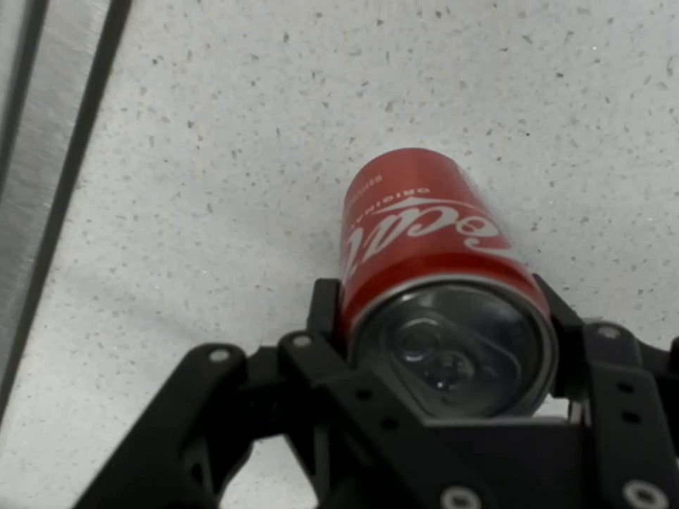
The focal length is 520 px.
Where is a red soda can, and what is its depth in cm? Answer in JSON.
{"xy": [444, 312], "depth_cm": 12.9}
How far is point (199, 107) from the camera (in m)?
0.208
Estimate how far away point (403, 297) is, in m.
0.128
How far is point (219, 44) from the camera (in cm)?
19.8
